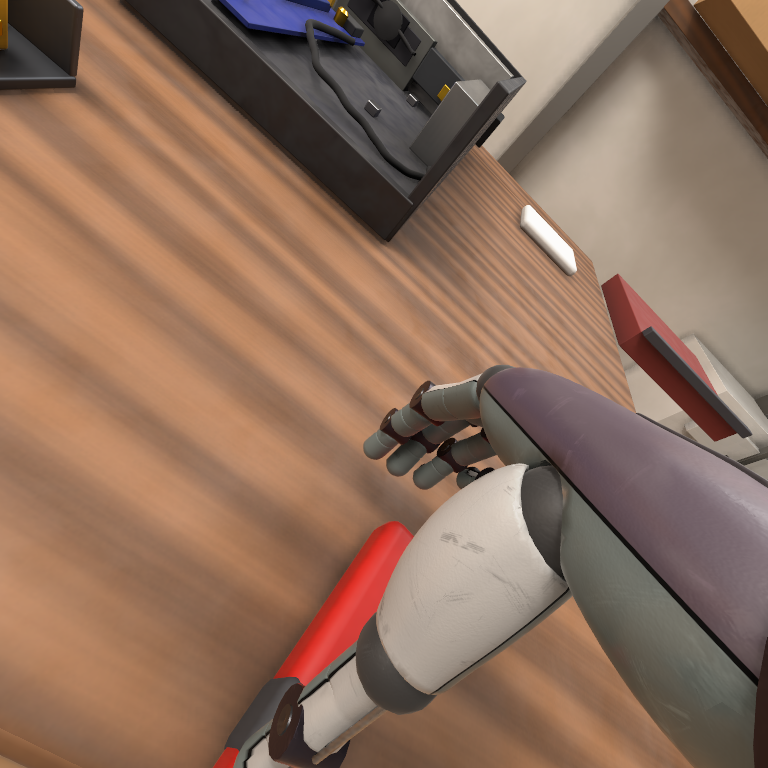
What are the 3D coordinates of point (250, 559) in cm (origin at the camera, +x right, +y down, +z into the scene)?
(-6.3, 8.3, 18.7)

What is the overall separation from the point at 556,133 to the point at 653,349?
1202mm

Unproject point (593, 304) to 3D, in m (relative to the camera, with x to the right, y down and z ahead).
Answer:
(0.483, -0.183, 0.917)

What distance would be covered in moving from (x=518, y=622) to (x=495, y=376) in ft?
0.220

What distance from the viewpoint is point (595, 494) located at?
0.068m

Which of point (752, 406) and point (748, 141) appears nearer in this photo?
point (748, 141)

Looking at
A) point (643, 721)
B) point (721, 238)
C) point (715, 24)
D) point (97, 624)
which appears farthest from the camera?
point (721, 238)

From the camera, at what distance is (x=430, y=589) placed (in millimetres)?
83

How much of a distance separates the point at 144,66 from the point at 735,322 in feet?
7.611

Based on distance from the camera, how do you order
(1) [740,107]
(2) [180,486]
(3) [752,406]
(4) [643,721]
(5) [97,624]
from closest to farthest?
(5) [97,624] → (2) [180,486] → (4) [643,721] → (1) [740,107] → (3) [752,406]

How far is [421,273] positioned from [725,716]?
445 millimetres

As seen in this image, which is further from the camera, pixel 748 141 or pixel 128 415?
pixel 748 141

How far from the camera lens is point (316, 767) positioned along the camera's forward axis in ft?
0.344

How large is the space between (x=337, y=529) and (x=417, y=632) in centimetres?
14.5

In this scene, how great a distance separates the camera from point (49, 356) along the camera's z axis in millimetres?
181

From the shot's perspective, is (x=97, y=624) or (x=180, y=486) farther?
(x=180, y=486)

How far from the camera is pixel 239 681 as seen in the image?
16.1 centimetres

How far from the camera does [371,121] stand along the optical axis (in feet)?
1.919

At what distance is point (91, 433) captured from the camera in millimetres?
175

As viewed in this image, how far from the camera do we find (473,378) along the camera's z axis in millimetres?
144

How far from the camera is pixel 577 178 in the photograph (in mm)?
1659

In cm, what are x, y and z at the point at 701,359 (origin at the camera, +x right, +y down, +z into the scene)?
(139.2, -10.7, 174.4)

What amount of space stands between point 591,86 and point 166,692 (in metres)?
1.997
